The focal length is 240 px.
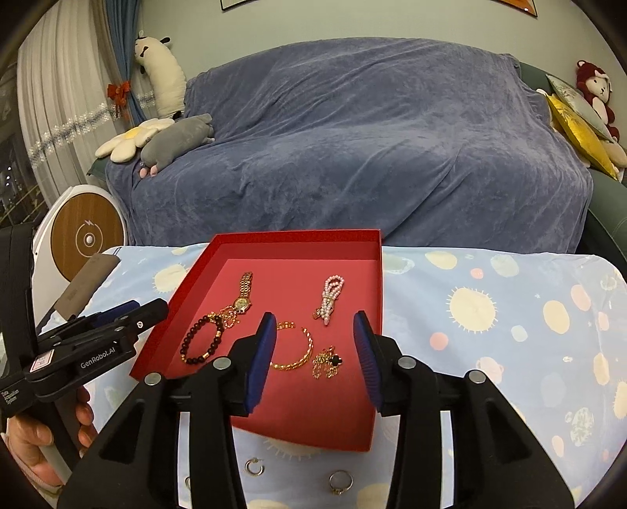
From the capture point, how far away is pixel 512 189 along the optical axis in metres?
0.56

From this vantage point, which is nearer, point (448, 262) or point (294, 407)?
point (294, 407)

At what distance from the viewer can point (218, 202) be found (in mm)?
836

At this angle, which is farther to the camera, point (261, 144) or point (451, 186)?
point (261, 144)

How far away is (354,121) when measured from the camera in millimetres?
876

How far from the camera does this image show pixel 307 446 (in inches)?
6.29

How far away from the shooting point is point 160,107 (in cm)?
126.7

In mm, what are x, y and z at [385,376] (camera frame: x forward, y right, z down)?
(73, 25, 42)

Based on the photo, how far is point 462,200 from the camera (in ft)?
2.05

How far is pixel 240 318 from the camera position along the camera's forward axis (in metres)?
0.28

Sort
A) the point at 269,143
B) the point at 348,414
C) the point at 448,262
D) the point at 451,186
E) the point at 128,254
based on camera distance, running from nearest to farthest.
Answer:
the point at 348,414 → the point at 448,262 → the point at 128,254 → the point at 451,186 → the point at 269,143

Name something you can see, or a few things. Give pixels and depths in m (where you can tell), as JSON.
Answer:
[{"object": "black clover", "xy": [329, 361], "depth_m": 0.220}, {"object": "gold watch", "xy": [243, 297], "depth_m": 0.300}, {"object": "gold bangle", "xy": [297, 356]}]

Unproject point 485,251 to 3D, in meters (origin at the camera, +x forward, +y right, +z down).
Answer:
(0.296, 0.257, -0.003)

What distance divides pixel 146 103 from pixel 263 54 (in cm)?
104.4

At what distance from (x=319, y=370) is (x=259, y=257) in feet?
0.64

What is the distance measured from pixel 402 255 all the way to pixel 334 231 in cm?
10.4

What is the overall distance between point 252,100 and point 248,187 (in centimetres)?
66.5

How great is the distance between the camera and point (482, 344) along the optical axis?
198 mm
